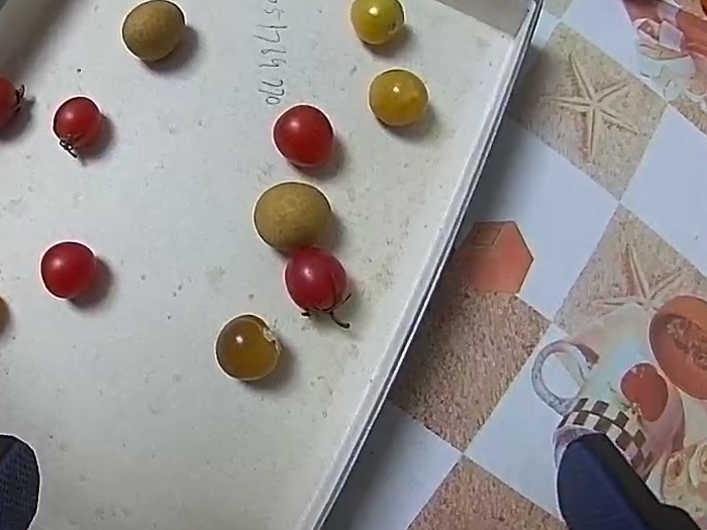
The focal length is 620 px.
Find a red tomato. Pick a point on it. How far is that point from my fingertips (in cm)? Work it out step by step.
Where the fingertips would meet: at (301, 435), depth ≈ 12.9 cm
Red tomato: at (302, 132), depth ≈ 22.7 cm
Forward = object depth − fingertip depth = 22.7 − 12.9 = 9.8 cm
Right of the fingertips ≈ 0.1 cm
Down from the fingertips ≈ -8.5 cm
Total distance = √(forward² + right² + down²) = √(9.8² + 0.1² + (-8.5)²) = 13.0 cm
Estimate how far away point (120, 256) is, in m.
0.24
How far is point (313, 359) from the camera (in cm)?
23.1
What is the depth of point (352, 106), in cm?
24.8
